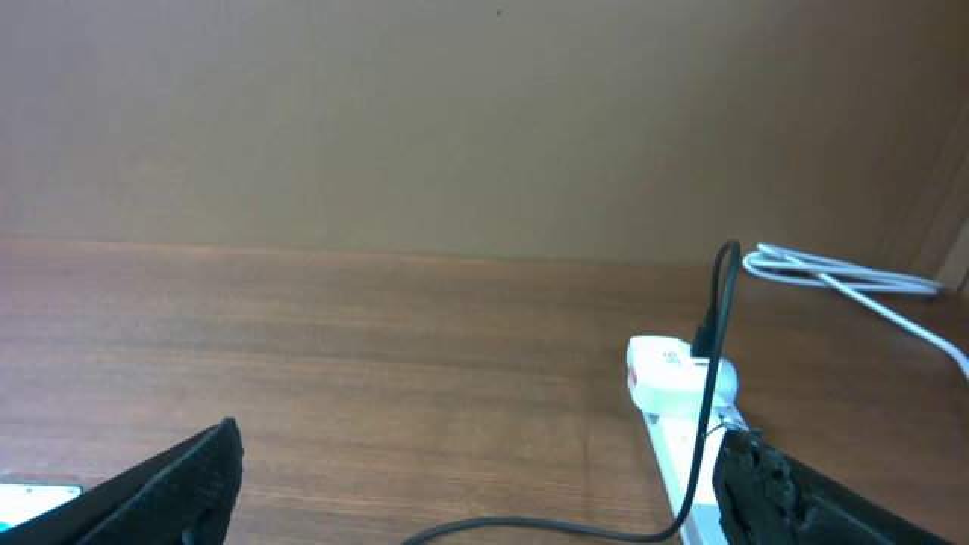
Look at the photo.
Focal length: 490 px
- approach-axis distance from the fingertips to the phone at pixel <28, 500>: 5.4 inches
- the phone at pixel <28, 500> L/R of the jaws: left
